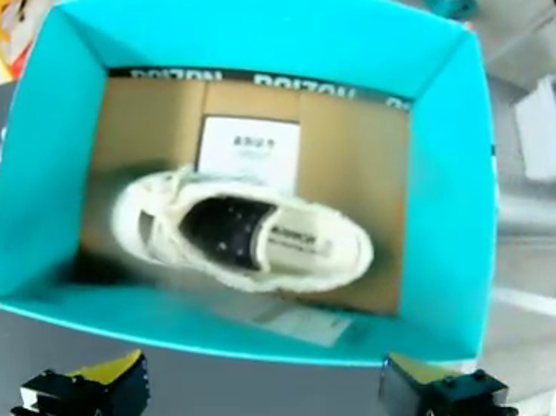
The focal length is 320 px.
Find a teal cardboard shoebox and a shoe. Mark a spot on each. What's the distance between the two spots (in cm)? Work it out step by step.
Teal cardboard shoebox: pixel (341, 38), depth ≈ 24.9 cm
Shoe: pixel (257, 238), depth ≈ 28.2 cm
Gap in the image plane ≈ 20.6 cm
Depth gap = 28.2 - 24.9 = 3.3 cm
Distance = √(gap in the image plane² + depth gap²) = √(20.6² + 3.3²) = 20.9 cm
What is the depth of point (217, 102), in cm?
34.3
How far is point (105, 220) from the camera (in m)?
0.338
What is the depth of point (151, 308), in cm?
25.8
